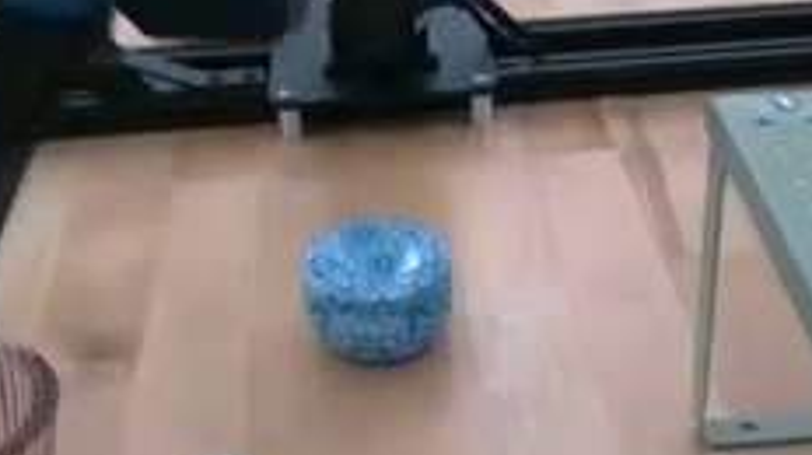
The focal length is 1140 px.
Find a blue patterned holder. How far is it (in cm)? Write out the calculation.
Position in the image: (379, 260)
Opposite edges: (378, 218), (378, 362)
Size in the image = 362 - 218 = 144 px
Real size ≈ 6.2 cm
Distance = focal length × real size / size in the image = 1140 × 6.2 / 144 = 49.1 cm
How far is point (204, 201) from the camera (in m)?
0.574
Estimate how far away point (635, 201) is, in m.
0.569
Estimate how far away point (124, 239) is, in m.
0.549
